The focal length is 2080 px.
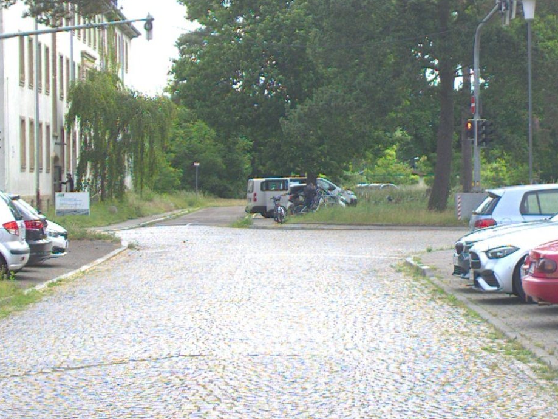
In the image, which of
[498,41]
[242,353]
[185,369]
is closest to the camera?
[185,369]

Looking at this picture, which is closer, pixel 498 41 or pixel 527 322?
pixel 527 322

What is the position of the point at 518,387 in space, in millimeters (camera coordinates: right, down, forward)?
(1847, 1357, 15978)

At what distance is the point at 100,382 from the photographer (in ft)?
51.8

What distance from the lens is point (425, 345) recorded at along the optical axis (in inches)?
774

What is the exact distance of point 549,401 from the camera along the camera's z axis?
15148 millimetres

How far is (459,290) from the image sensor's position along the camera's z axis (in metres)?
29.6

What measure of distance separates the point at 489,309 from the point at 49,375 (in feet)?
31.1

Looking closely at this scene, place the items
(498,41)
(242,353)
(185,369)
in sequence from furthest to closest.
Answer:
1. (498,41)
2. (242,353)
3. (185,369)

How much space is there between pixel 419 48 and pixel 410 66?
71cm

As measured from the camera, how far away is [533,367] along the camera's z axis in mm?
17970

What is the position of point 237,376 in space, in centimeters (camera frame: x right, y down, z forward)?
(-32, 128, 1611)

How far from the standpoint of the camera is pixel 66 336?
20.7 meters

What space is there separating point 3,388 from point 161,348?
11.4 feet

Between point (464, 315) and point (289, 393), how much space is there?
1001 centimetres

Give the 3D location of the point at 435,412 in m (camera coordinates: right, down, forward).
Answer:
(1.05, 1.35, 13.92)

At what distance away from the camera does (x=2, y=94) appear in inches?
3152

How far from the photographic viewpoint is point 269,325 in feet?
71.4

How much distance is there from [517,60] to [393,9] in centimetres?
482

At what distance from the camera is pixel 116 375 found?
16468mm

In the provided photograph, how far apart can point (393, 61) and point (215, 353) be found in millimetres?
59538

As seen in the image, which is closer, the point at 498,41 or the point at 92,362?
the point at 92,362

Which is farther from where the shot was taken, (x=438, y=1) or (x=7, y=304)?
(x=438, y=1)
